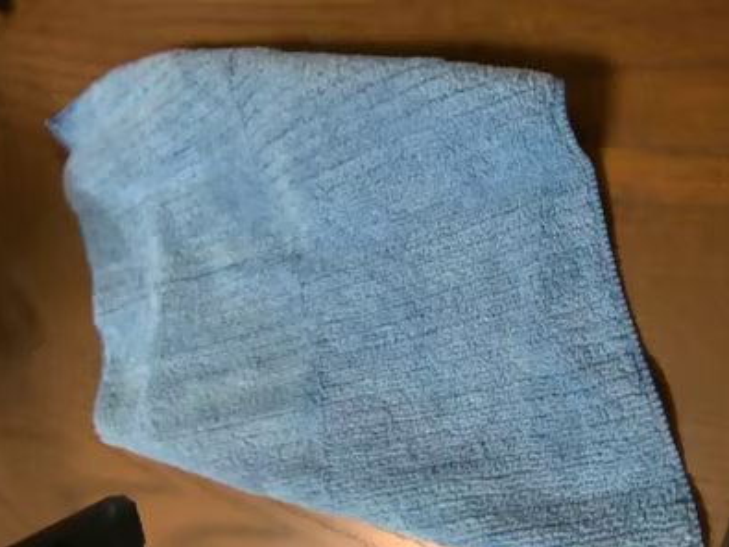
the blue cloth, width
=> The physical width of the blue cloth comes out to 199mm.
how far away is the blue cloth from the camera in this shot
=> The distance from the camera to the blue cloth is 272mm.
